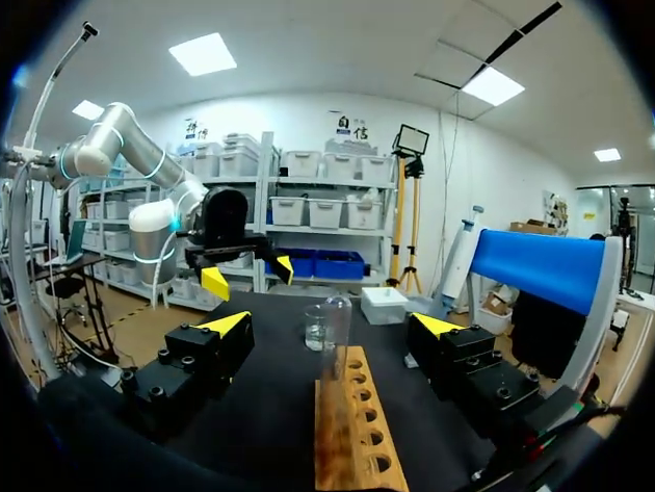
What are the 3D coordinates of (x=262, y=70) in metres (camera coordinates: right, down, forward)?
(-0.717, -1.882, 1.724)

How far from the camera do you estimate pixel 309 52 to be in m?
1.474

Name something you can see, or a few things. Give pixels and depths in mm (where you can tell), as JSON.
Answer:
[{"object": "test tube", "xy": [336, 343], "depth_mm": 151}, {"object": "small beaker", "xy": [314, 329]}]

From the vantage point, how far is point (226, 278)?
2.152m

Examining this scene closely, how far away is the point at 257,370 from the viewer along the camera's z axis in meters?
0.333

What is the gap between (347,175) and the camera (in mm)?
1836

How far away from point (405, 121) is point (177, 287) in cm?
328.3

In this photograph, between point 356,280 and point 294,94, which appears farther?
point 294,94

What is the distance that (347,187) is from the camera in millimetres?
2092

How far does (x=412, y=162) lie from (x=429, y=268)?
4.243 ft

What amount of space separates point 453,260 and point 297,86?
2.711 meters

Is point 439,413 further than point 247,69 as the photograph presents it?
No

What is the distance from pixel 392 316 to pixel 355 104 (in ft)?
8.292

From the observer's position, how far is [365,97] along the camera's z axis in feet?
7.270

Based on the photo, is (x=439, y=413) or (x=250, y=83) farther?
(x=250, y=83)

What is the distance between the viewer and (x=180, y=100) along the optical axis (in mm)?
2021

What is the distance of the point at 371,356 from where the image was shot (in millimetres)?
400

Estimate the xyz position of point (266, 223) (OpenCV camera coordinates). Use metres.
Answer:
(-0.541, -0.201, 1.893)
